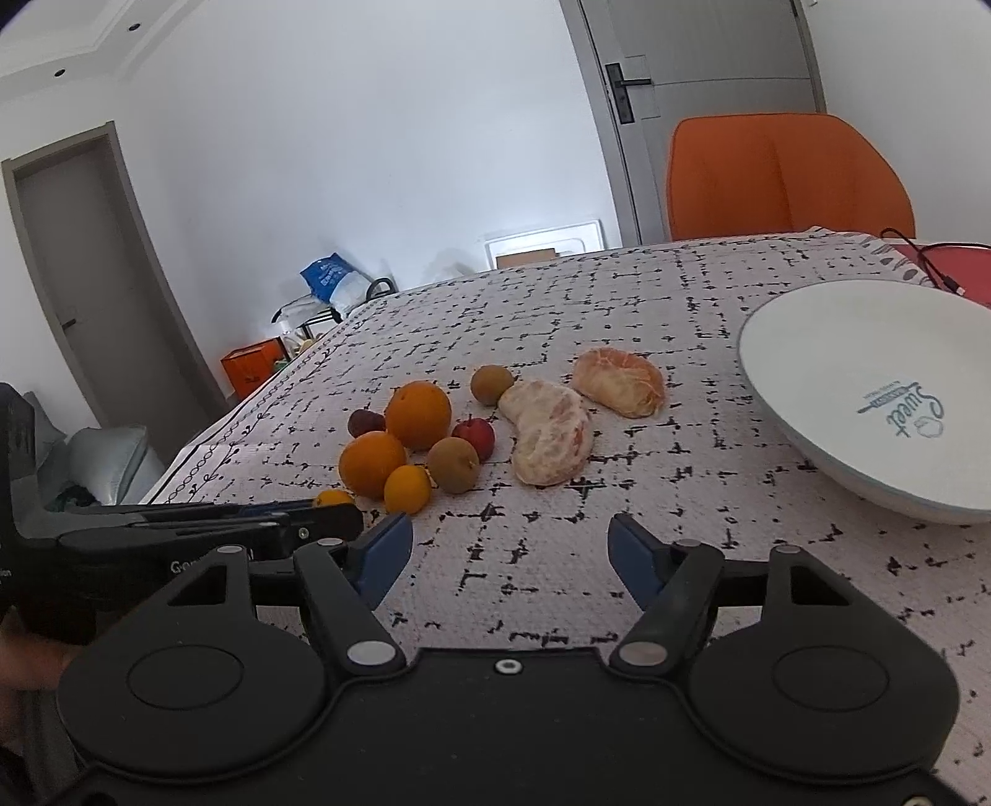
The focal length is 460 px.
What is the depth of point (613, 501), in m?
0.201
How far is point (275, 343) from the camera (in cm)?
221.8
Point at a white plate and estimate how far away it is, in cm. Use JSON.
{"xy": [872, 373], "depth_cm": 20.4}
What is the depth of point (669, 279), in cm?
39.7
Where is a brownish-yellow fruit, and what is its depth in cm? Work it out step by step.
Pixel: (452, 460)
Edges: (441, 439), (467, 490)
Size in the image = √((467 - 441)² + (490 - 439)²) = 57 px
Real size ≈ 2.9 cm
Distance from the camera = focal length × real size / size in the image = 460 × 2.9 / 57 = 23.4 cm
